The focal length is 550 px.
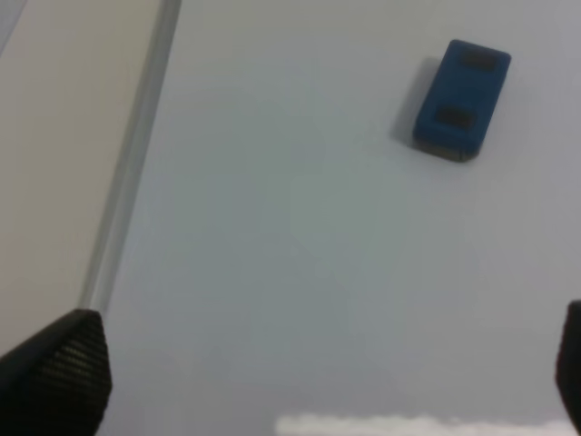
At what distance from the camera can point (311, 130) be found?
0.472m

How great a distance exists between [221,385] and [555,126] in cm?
34.0

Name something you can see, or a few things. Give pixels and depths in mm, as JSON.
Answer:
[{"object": "small teal-blue block eraser", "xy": [462, 99], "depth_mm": 447}]

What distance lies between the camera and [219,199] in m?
0.445

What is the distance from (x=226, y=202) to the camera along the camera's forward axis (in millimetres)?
444

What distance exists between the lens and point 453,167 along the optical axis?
17.85 inches

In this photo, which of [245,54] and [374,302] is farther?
[245,54]

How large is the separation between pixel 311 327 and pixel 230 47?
0.270 m

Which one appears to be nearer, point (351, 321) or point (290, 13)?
point (351, 321)

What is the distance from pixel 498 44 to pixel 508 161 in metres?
0.122

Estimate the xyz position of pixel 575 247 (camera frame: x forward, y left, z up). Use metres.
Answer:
(0.419, -0.215, -0.024)

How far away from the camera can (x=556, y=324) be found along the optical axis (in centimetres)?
39.5

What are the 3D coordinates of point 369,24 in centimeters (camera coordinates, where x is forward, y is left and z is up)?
(51.8, -7.4, 17.8)

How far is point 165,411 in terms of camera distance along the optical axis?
374 millimetres

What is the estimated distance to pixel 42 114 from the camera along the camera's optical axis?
1.602ft

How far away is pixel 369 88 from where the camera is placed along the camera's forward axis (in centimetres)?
48.8

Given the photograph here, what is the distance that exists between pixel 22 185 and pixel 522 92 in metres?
0.430
